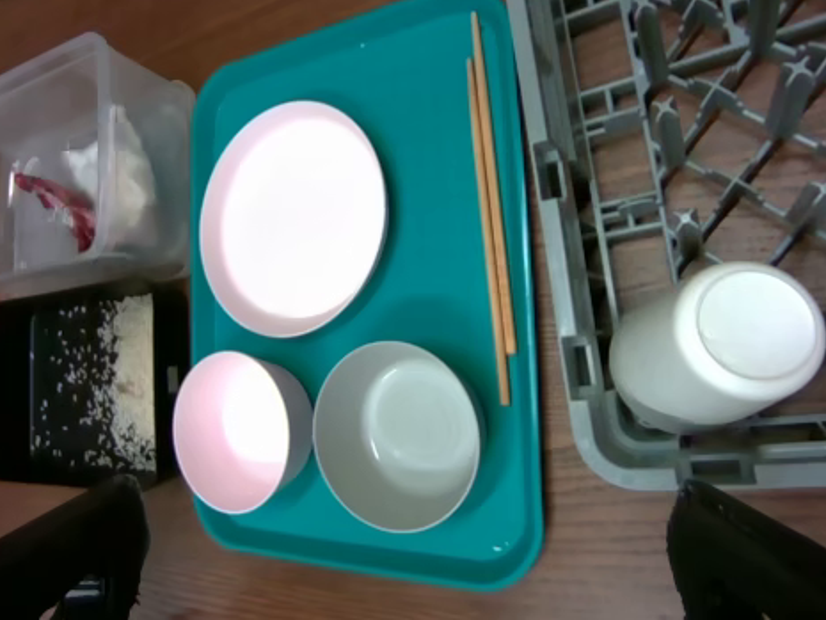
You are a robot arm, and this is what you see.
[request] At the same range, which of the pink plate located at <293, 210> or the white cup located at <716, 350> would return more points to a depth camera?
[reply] the pink plate
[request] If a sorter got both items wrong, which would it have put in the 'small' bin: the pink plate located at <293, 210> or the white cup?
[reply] the pink plate
